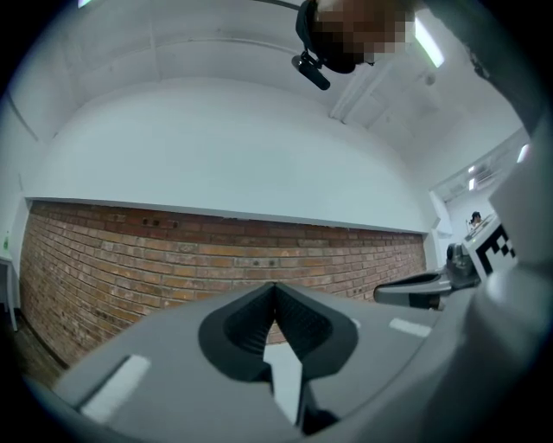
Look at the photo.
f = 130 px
Operator: how far between the surface at (314, 172) and the surface at (332, 185)
a) 70 millimetres b) 145 millimetres c) 626 millimetres d) 301 millimetres
Robot: b) 145 millimetres
Operator: closer to camera: the surface at (223, 146) or the surface at (314, 172)?
a) the surface at (314, 172) b) the surface at (223, 146)
Robot: b) the surface at (223, 146)
Operator: I need to know: is the surface at (332, 185) over 1000 millimetres from the camera?
a) No b) Yes
Robot: a) No
Operator: At what distance from the camera does the surface at (301, 248) appear?
a) 381 millimetres b) 732 millimetres
Robot: b) 732 millimetres
Operator: Estimate the real-world distance between the surface at (276, 337) and the surface at (223, 146).
a) 525 millimetres b) 1039 millimetres
Robot: b) 1039 millimetres
Operator: Tell me the distance from the viewpoint to the surface at (174, 153).
a) 1080 millimetres b) 532 millimetres
Robot: b) 532 millimetres
Operator: Which of the surface at (276, 337) and the surface at (338, 266) is at the front, depth-wise?
a) the surface at (276, 337) b) the surface at (338, 266)
Robot: a) the surface at (276, 337)
